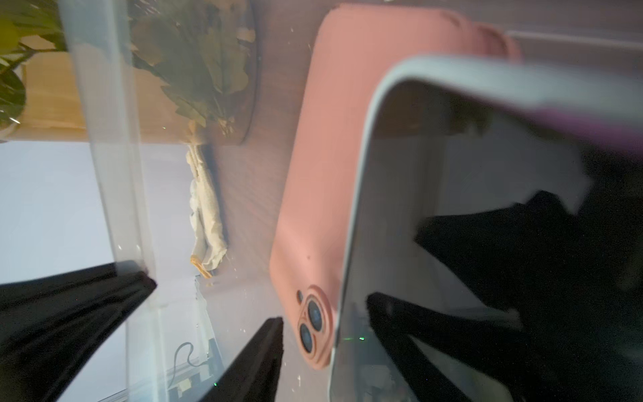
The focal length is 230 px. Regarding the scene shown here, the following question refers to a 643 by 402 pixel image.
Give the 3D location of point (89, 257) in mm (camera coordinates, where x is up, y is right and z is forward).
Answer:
(-114, -520, 494)

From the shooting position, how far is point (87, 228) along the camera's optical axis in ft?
1.57

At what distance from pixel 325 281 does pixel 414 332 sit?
40mm

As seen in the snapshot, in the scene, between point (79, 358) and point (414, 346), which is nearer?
point (414, 346)

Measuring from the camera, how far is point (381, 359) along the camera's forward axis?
9.3 cm

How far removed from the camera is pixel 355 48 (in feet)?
0.26

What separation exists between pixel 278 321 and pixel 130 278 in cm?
7.7

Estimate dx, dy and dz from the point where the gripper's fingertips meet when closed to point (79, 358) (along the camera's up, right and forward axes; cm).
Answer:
(-1.4, -11.1, 0.5)

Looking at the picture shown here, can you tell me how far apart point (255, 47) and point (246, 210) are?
14.1 centimetres

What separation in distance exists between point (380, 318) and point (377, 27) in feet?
0.31

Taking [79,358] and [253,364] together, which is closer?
[253,364]

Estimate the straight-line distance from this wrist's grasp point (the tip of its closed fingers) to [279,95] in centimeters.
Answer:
14.7

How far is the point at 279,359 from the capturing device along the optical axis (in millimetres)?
98

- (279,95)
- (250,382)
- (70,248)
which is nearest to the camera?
(250,382)

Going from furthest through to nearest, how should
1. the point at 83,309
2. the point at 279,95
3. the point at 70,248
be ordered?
the point at 70,248 > the point at 279,95 > the point at 83,309

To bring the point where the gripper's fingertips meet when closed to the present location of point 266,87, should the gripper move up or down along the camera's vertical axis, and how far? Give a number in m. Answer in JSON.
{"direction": "up", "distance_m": 0.137}

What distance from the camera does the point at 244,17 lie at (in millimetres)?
194

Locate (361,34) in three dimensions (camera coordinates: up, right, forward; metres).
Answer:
(0.054, 0.012, 0.078)

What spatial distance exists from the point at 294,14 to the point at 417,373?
183mm

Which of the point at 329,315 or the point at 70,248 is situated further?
the point at 70,248

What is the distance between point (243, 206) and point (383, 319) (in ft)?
0.64

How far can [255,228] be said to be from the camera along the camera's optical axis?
0.22 metres

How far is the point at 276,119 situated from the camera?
0.17 metres

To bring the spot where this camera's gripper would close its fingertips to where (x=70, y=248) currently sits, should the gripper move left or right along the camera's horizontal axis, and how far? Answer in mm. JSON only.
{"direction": "left", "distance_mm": 535}

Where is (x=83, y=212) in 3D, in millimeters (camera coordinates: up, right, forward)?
(-22, -504, 466)

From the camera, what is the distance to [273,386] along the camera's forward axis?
0.09 metres

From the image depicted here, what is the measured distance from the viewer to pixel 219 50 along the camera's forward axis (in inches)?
7.63
